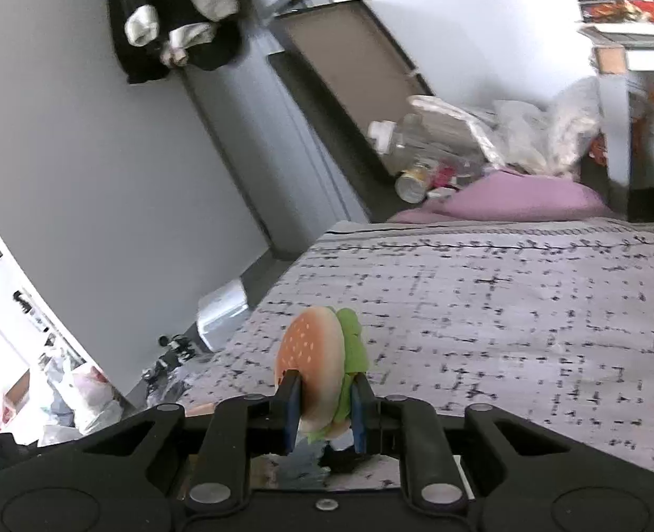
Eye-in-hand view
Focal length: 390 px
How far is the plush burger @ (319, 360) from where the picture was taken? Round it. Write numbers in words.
thirteen centimetres
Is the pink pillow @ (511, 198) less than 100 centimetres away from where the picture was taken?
yes
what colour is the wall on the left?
grey
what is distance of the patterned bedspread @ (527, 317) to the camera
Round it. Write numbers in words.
thirty-eight centimetres
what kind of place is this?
It looks like a bedroom, with a patterned cover over a bed.
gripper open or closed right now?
partly open, with the toy burger between the jaws
